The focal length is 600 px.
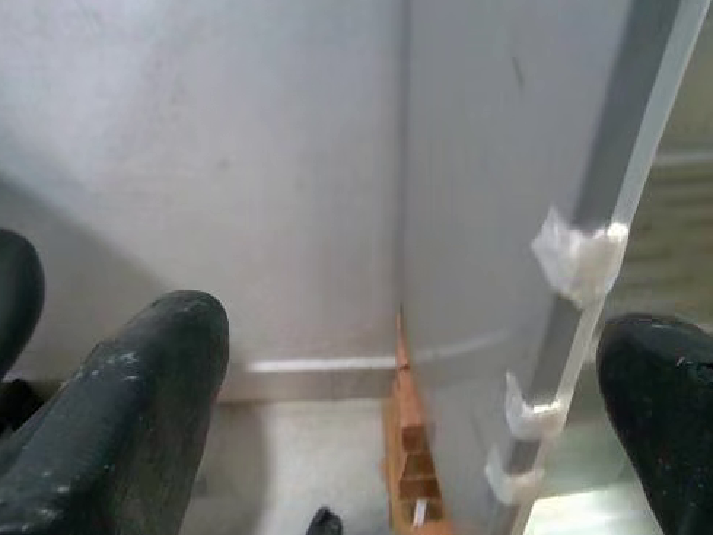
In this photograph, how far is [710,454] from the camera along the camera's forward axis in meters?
0.068

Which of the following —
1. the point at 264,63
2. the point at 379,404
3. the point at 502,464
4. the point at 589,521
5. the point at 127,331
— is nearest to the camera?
the point at 127,331

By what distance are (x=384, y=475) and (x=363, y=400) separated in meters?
0.144

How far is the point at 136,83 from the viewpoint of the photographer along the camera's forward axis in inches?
26.85

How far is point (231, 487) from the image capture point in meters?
0.891

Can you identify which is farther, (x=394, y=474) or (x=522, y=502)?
(x=394, y=474)

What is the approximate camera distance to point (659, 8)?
20.8cm

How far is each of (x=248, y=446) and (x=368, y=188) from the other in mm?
465

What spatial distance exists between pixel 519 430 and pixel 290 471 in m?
0.617

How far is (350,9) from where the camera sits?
25.04 inches

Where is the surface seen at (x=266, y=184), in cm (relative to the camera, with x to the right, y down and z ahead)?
(-11.6, -10.5, 76.7)

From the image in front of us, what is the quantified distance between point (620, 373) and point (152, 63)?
0.681 meters

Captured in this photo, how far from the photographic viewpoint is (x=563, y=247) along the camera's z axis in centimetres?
27.8

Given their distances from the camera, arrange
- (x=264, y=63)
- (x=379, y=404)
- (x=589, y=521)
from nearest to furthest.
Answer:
1. (x=589, y=521)
2. (x=264, y=63)
3. (x=379, y=404)

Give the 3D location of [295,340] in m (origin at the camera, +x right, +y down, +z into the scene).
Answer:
(-0.096, 0.115, 0.923)

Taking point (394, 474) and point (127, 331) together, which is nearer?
point (127, 331)

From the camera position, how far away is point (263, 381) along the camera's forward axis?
0.964 m

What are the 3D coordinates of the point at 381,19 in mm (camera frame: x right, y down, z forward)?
(26, -263, 642)

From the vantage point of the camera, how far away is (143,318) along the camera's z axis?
85mm

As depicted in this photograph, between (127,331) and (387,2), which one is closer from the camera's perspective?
(127,331)

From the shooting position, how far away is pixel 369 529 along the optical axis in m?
0.836

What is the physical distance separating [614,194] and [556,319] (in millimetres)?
76
